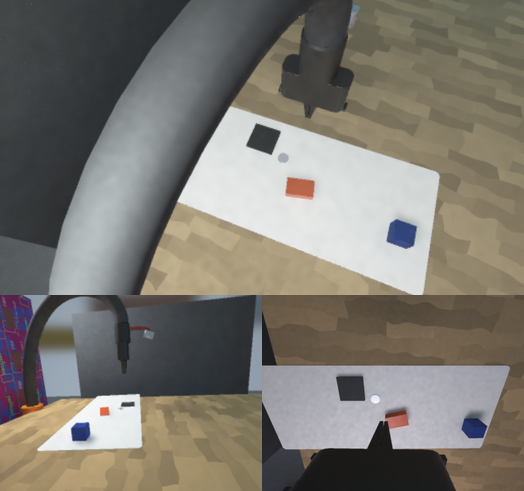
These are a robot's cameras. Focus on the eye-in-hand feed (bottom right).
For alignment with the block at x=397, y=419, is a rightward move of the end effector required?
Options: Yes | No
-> Yes
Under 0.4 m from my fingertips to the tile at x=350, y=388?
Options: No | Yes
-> Yes
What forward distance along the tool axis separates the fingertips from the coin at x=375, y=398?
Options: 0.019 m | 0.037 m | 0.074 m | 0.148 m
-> 0.148 m
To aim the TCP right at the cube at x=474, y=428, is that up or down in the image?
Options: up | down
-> down
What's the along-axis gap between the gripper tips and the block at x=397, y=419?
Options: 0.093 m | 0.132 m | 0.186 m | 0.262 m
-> 0.132 m
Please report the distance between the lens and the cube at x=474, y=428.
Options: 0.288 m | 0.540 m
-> 0.288 m
